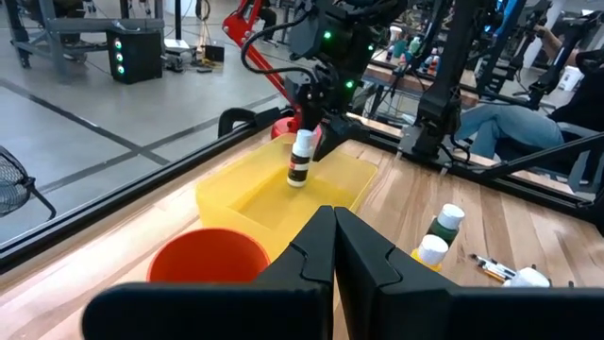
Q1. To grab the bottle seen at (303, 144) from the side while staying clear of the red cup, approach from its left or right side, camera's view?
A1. right

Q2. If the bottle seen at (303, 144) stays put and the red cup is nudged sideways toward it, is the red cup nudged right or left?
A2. right

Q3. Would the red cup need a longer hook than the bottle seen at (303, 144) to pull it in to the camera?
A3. no

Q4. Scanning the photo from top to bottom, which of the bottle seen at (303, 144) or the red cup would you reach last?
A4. the red cup

